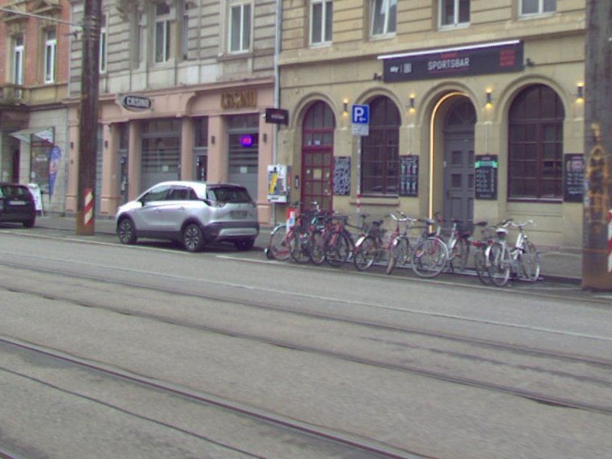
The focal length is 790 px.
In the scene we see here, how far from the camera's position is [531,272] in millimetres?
13641

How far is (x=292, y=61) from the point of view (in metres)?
21.9

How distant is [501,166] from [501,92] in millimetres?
1617

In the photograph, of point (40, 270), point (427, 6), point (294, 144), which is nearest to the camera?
point (40, 270)

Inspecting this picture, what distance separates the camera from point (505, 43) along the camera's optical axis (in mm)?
17175

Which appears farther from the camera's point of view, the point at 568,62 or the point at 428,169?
the point at 428,169

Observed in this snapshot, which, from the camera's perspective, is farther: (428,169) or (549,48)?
(428,169)

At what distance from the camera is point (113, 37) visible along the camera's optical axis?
92.8 ft

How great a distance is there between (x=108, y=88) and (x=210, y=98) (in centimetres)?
584

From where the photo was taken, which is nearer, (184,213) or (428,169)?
(184,213)

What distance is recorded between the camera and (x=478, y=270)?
41.6 ft

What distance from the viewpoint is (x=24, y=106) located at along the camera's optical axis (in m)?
32.4

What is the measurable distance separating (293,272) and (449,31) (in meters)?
7.71

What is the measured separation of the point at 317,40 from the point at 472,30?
5.42m

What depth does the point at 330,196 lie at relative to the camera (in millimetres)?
21707

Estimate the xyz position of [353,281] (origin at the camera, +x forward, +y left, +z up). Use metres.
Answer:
(12.75, -0.78, -0.81)

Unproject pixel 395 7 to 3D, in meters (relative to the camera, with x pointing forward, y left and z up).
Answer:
(19.46, -2.27, 5.46)

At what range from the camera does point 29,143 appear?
3254 cm

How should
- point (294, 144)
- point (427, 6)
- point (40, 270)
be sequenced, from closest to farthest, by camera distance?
point (40, 270)
point (427, 6)
point (294, 144)

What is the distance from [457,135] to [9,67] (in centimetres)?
2247

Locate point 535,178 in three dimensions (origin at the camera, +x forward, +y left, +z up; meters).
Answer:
(17.34, -5.13, 1.11)

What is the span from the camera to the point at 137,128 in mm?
27568

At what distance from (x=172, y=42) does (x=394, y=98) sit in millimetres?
9527
